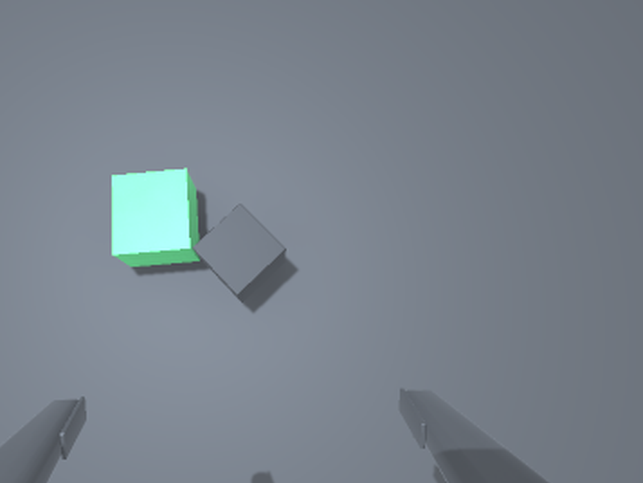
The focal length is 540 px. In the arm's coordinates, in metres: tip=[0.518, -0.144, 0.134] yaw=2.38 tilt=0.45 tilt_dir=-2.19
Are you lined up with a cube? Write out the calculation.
Cube: pixel (240, 253)
Where the gripper would land: (266, 382)
Error right in the image ≈ -0.011 m
Error up in the image ≈ 0.075 m
Image right, in the arm's axes = (cos(yaw), sin(yaw)) = (cos(2.38), sin(2.38)) = (-0.724, 0.690)
Image up, in the arm's axes = (-sin(yaw), cos(yaw)) = (-0.690, -0.724)
Move = error right * image right + error up * image up = -0.011 * (-0.724, 0.690) + 0.075 * (-0.690, -0.724) = (-0.044, -0.062) m
Goal = tip + move = (0.518, -0.144) + (-0.044, -0.062) = (0.474, -0.206) m
Distance to move = sqrt((-0.044)^2 + (-0.062)^2) = 0.076 m
Lined up (within 0.02 m)? 0.076 >= 0.02, so no
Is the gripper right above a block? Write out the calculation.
Block: pixel (153, 218)
Where the gripper would land: (266, 382)
Error right in the image ≈ -0.063 m
Error up in the image ≈ 0.098 m
Image right, in the arm's axes = (cos(yaw), sin(yaw)) = (cos(2.38), sin(2.38)) = (-0.724, 0.690)
Image up, in the arm's axes = (-sin(yaw), cos(yaw)) = (-0.690, -0.724)
Move = error right * image right + error up * image up = -0.063 * (-0.724, 0.690) + 0.098 * (-0.690, -0.724) = (-0.022, -0.114) m
Goal = tip + move = (0.518, -0.144) + (-0.022, -0.114) = (0.496, -0.258) m
Distance to move = sqrt((-0.022)^2 + (-0.114)^2) = 0.116 m
Lined up (within 0.02 m)? 0.116 >= 0.02, so no
